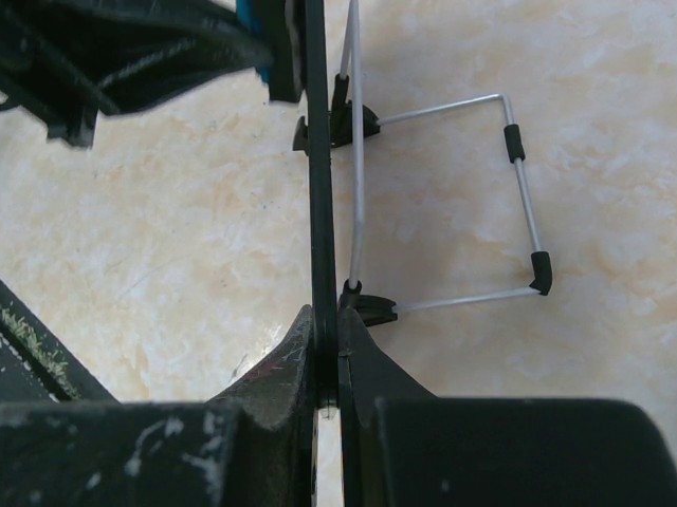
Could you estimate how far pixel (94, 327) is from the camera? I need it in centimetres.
Roughly 45 centimetres

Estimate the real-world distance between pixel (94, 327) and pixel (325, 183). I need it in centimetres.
Roughly 42 centimetres

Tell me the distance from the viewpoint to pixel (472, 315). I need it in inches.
Roughly 12 inches

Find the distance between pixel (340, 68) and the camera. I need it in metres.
Roughly 0.40 metres

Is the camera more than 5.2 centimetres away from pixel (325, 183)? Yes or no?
Yes

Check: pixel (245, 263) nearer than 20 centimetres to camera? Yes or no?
No

